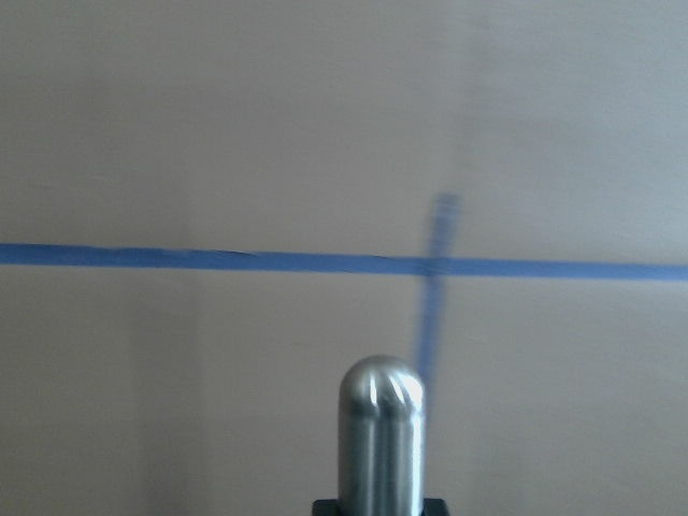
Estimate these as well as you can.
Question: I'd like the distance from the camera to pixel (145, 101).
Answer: 0.237 m.

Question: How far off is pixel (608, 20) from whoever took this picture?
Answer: 0.289 m.

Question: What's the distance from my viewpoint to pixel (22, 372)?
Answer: 0.235 m.

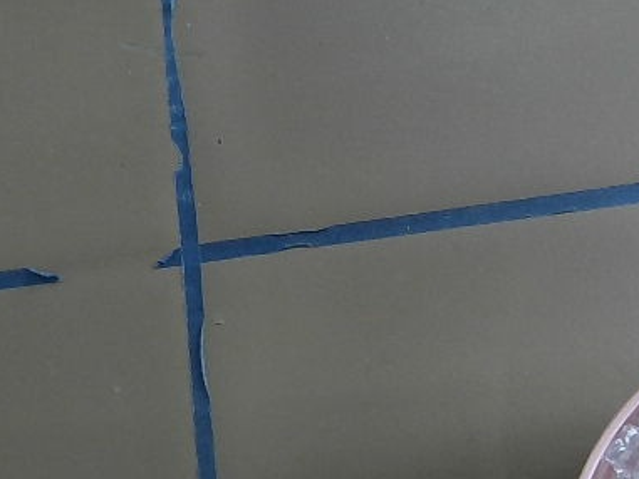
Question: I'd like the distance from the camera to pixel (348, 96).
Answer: 0.410 m.

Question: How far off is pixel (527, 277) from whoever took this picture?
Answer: 0.376 m.

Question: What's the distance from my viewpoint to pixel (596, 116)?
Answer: 0.381 m.

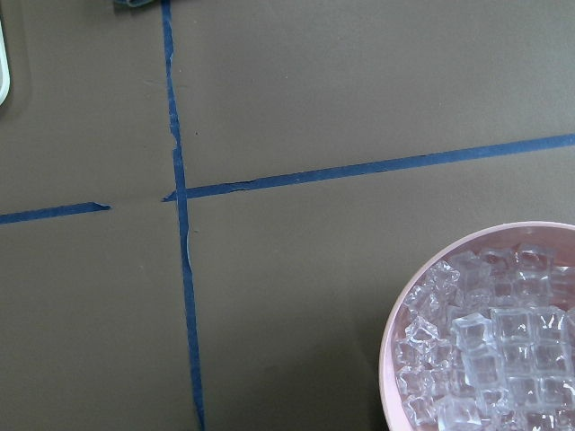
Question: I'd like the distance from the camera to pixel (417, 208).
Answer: 0.377 m.

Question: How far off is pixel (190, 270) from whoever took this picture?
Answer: 0.399 m.

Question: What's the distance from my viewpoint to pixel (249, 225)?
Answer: 0.395 m.

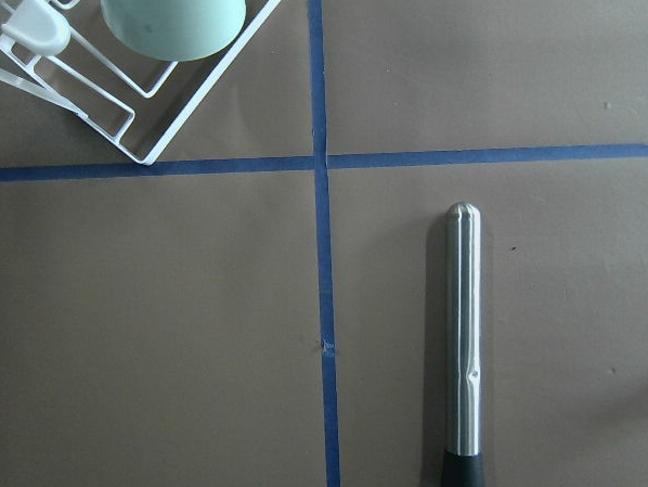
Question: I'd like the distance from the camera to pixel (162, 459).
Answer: 0.363 m.

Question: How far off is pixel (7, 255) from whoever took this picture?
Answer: 0.358 m.

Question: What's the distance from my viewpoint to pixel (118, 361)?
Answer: 0.360 m.

